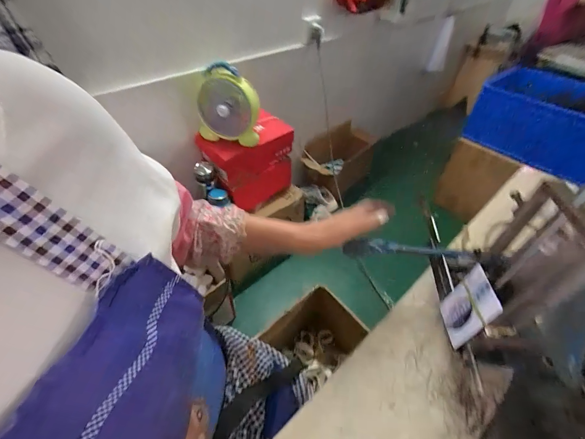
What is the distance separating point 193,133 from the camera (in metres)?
1.023

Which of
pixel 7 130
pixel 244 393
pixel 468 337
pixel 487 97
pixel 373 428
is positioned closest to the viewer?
pixel 7 130

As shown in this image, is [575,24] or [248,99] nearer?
[248,99]

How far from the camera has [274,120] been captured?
110.8 centimetres

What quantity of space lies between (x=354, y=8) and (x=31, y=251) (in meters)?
1.458

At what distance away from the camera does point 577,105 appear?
1.027 metres

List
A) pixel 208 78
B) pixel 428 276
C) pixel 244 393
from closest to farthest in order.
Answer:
pixel 244 393 → pixel 428 276 → pixel 208 78

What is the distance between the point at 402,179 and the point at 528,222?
1.429 m

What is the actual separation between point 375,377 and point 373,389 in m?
0.015

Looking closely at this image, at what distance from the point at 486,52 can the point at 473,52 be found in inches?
2.85

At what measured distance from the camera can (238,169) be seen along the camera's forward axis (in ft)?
3.485

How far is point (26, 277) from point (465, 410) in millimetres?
447

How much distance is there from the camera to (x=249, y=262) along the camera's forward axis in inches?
46.82

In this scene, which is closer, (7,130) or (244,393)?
(7,130)

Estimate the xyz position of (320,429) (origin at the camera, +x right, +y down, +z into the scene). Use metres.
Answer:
(0.034, 0.249, 0.333)

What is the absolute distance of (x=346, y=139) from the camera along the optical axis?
1.595m

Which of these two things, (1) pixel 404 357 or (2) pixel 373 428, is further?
(1) pixel 404 357

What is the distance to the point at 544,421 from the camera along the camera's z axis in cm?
30.6

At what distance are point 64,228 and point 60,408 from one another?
9.3cm

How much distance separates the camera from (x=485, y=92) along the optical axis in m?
1.046

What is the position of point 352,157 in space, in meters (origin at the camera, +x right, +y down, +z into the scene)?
(0.326, -0.340, 1.526)

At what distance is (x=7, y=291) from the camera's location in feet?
0.450

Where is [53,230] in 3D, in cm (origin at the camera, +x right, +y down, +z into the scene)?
(-12.8, 0.6, 15.0)
